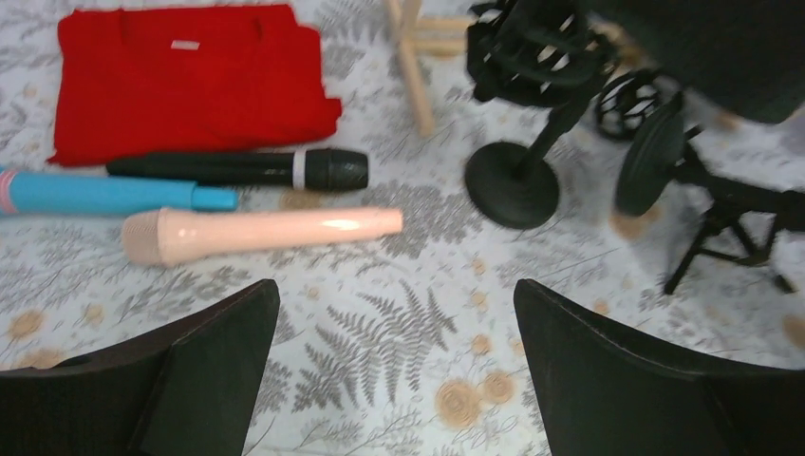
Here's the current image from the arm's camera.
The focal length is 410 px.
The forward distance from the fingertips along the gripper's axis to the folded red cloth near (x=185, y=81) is 295 millimeters.
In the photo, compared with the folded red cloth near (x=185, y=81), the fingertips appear lower.
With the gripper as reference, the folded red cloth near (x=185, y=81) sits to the left.
